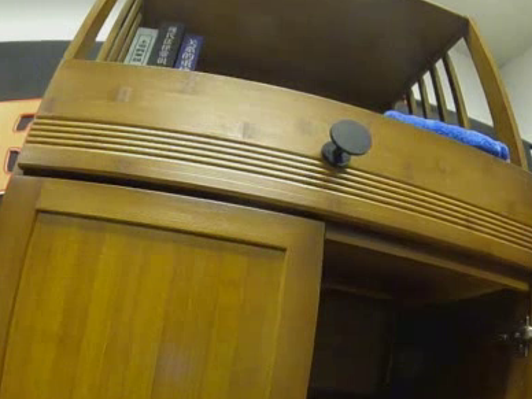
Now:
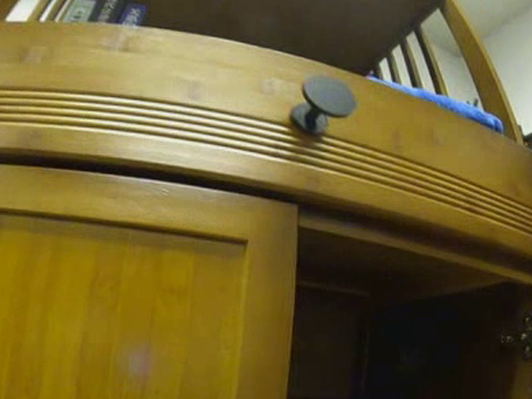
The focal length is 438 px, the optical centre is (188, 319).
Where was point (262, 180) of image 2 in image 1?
[297, 202]
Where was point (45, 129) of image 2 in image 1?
[134, 158]
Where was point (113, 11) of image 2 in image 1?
[173, 41]
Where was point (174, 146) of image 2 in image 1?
[229, 174]
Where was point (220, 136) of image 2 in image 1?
[264, 167]
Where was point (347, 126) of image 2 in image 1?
[366, 160]
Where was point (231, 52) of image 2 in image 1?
[276, 99]
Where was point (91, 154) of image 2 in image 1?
[168, 179]
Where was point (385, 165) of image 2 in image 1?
[397, 190]
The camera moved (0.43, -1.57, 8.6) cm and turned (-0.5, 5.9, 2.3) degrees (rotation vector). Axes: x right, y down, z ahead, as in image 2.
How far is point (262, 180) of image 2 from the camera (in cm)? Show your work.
Match in image 1: (297, 202)
Lens distortion: too large to triangulate
Depth ~ 23.2 cm
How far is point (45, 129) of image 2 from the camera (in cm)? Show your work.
Match in image 1: (134, 158)
Lens distortion: too large to triangulate
Depth ~ 21.0 cm
